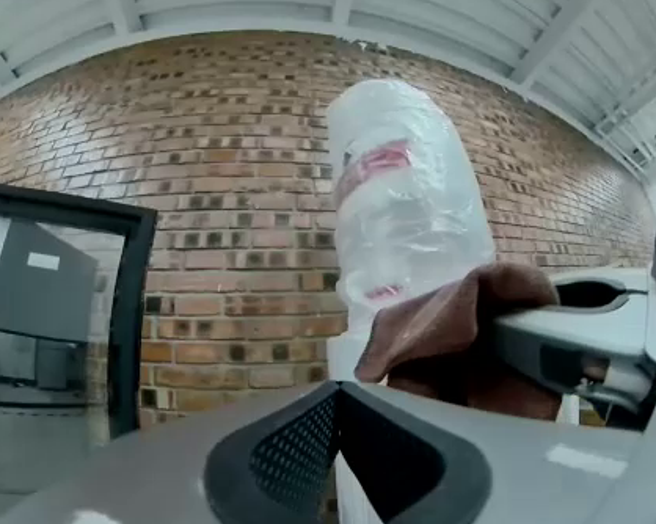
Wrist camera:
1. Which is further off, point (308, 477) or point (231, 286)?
point (231, 286)
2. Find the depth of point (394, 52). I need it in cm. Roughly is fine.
113
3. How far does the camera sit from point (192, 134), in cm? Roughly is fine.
72
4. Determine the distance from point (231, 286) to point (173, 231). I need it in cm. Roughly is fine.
24
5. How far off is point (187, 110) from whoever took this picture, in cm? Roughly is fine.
75
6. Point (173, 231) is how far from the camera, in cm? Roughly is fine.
60
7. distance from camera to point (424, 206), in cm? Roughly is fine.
28
